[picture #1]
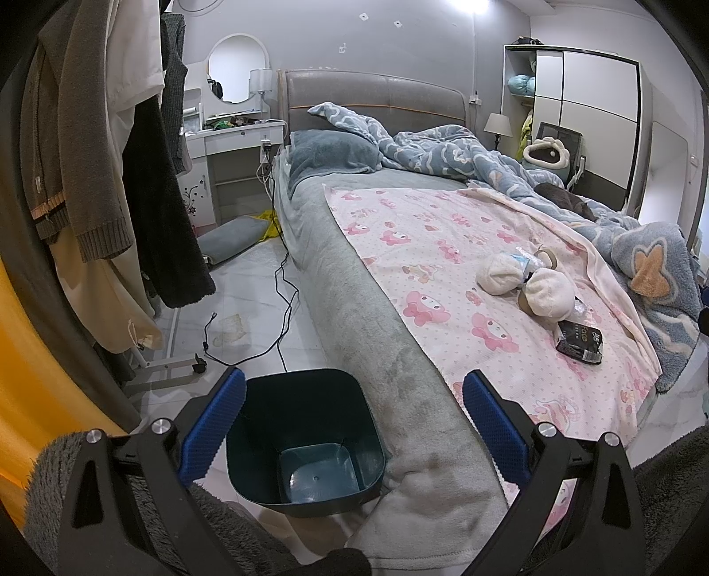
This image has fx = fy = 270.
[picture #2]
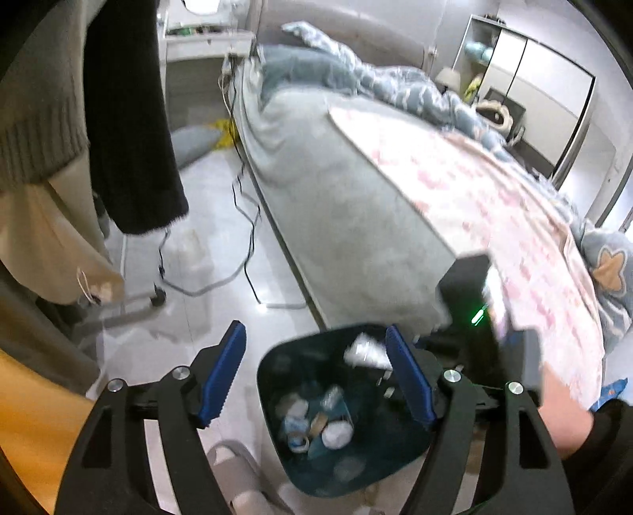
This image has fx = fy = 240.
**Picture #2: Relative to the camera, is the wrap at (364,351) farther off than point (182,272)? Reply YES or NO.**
NO

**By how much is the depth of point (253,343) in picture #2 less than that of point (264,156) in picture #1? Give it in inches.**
32.1 inches

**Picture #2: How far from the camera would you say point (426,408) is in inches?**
Approximately 2.4 inches

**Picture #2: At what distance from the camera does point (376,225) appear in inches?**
Approximately 14.1 inches

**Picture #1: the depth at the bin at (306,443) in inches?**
Approximately 22.2 inches

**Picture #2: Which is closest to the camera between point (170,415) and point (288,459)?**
Point (170,415)

